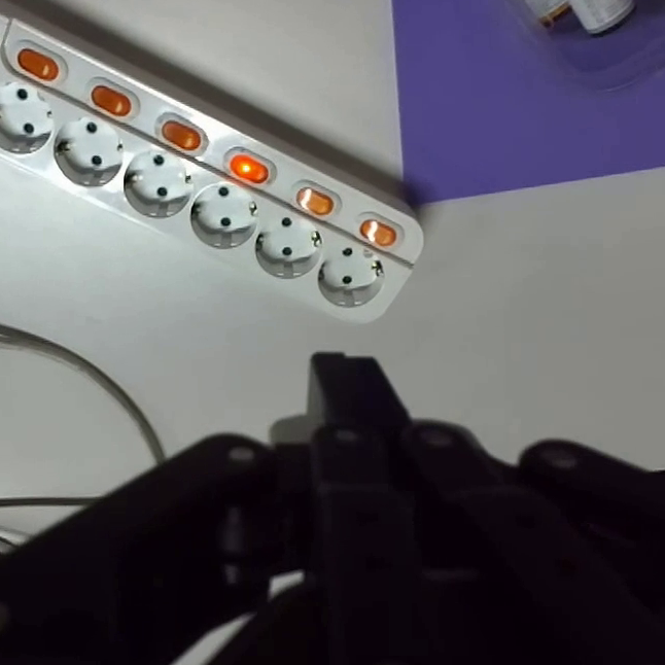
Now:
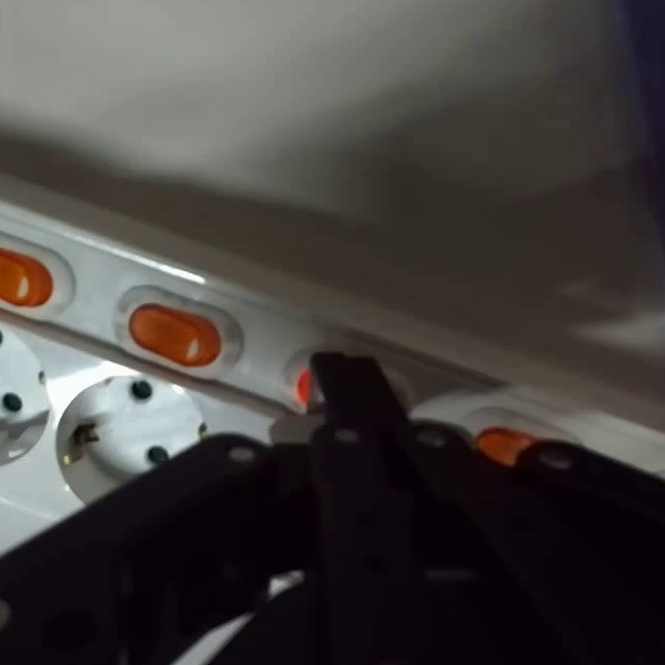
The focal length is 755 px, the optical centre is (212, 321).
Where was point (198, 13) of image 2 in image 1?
out of view
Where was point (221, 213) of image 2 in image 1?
[210, 78]
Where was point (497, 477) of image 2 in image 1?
on the gripper
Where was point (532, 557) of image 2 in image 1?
on the gripper
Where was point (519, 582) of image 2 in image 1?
on the gripper
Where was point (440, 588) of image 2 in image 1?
on the gripper
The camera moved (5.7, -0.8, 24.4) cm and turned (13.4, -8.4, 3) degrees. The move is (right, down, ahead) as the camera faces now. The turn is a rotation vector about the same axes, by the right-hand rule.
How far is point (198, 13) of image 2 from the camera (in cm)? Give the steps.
In image 1: out of view, so can't triangulate
Depth ~ 19.1 cm
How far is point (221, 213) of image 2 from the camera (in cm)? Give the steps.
In image 1: (210, 78)
Lens distortion: small
Corrected for the turn = (210, 78) rotated by (-13.4, 8.4, -3) degrees = (312, 259)
Parallax in x = 312 - 221 = 91 px
Pixels from centre = 312 - 212 = 100 px
Depth = (focal length * move right - pixels from centre * move ahead) / parallax = (755 * 5.7 - 100 * 24.4) / 91 = (4303.5 - 2440) / 91 = 1863.5 / 91 = 20.5 cm
